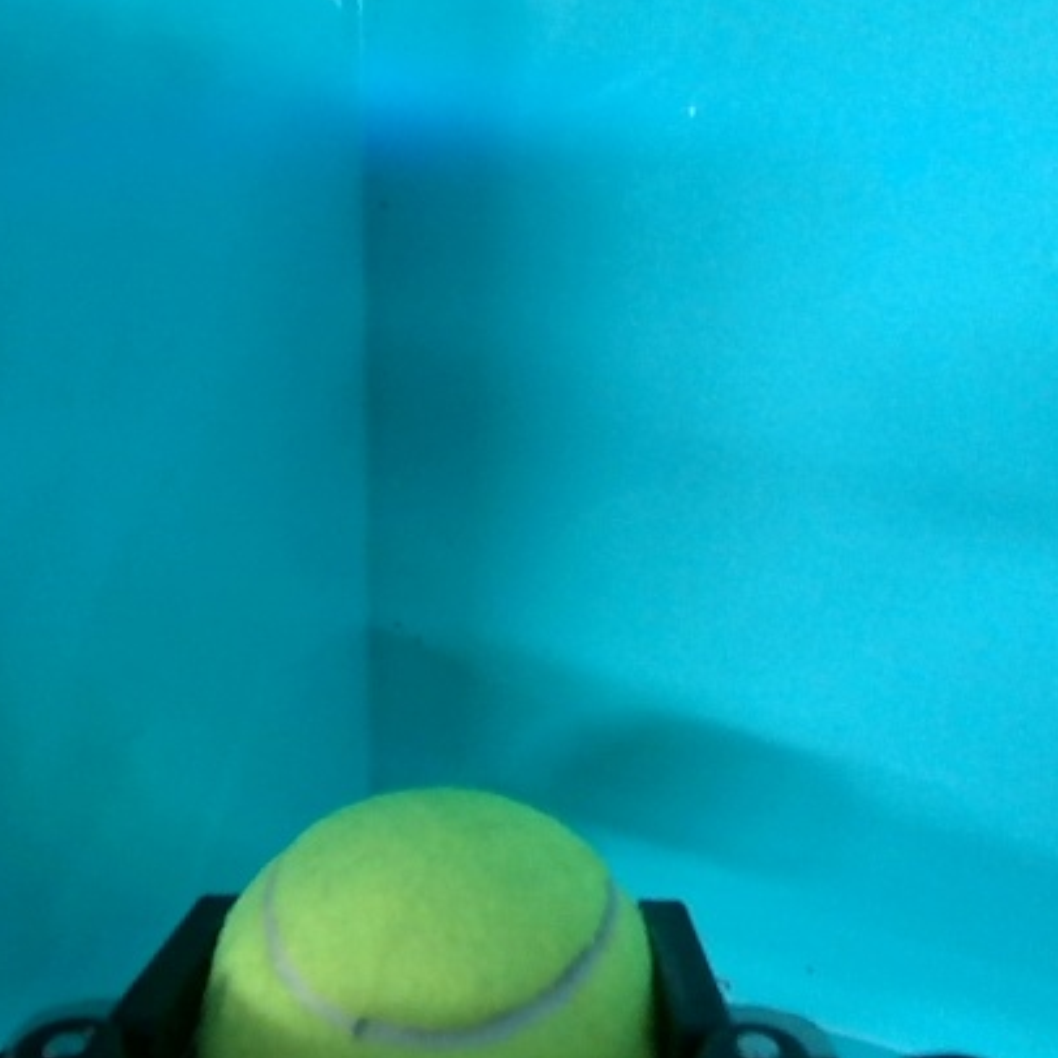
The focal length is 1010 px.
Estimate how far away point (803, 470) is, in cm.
16.6
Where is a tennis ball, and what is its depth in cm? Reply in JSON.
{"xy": [431, 1004], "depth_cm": 11.2}
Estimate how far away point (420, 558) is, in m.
0.196
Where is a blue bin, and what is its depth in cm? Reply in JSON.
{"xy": [730, 407], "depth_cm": 16.6}
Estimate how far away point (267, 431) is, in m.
0.157
